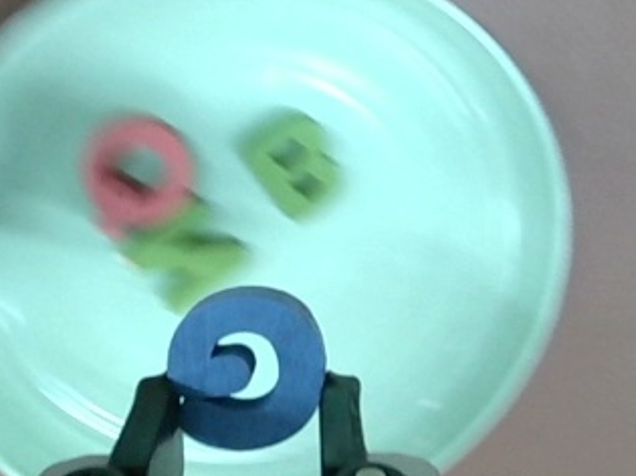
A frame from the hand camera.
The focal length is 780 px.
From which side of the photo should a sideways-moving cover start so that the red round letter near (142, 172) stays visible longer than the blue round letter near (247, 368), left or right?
right
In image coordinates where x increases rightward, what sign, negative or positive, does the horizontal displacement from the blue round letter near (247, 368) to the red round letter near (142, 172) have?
negative
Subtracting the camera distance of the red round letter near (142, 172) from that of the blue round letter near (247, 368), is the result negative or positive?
negative
